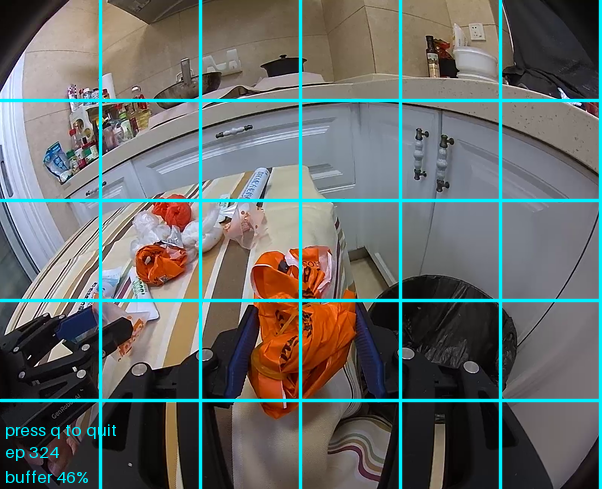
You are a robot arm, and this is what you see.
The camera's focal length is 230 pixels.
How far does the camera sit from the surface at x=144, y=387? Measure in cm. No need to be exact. 5
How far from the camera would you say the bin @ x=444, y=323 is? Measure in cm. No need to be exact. 37
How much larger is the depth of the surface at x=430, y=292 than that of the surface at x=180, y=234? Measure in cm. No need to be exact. 16
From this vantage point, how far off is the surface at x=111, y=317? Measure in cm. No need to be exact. 13
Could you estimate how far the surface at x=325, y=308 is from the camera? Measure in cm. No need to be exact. 9
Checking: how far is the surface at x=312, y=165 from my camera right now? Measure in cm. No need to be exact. 76
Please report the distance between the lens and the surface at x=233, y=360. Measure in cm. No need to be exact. 7
